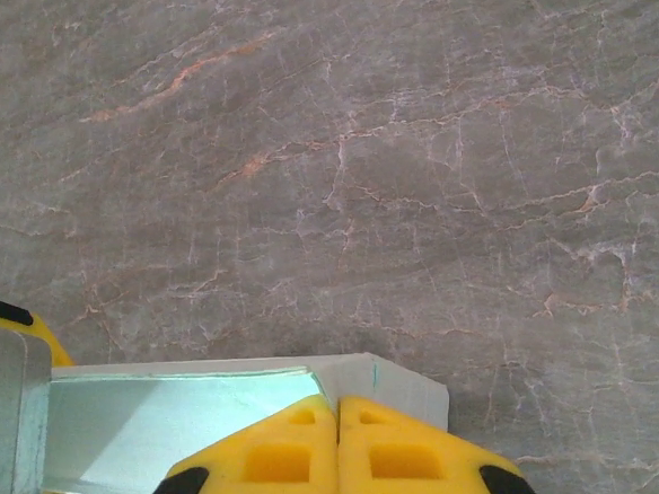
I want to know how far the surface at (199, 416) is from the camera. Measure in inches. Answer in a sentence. The distance from the camera to the surface at (199, 416) is 5.5 in.
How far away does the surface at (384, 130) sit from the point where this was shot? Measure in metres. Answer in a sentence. The camera sees the surface at (384, 130) at a depth of 0.261 m.
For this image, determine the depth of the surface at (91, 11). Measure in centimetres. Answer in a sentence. Measured from the camera, the surface at (91, 11) is 41.6 cm away.
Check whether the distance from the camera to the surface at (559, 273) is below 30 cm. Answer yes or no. yes
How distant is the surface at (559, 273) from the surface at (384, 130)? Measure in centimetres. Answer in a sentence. The actual distance between the surface at (384, 130) and the surface at (559, 273) is close to 12.5 cm.
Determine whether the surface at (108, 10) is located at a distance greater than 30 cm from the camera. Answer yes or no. yes
